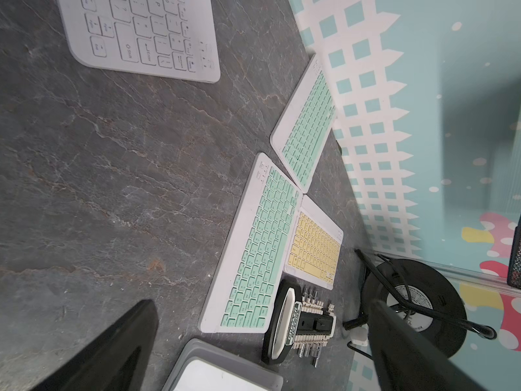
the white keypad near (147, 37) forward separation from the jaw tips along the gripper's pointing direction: 19 cm
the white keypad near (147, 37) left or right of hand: left
